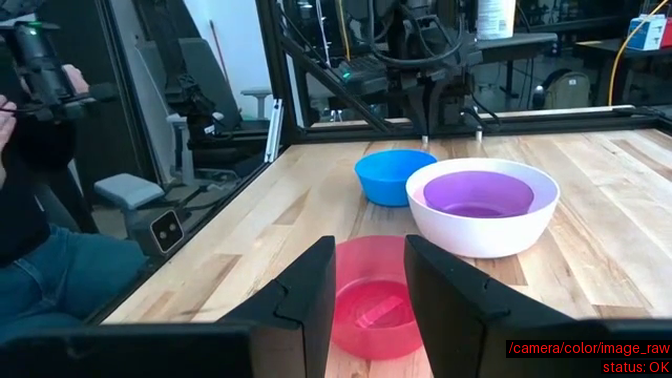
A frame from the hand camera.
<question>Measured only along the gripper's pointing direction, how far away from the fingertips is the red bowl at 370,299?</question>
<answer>Estimated 16.8 centimeters.</answer>
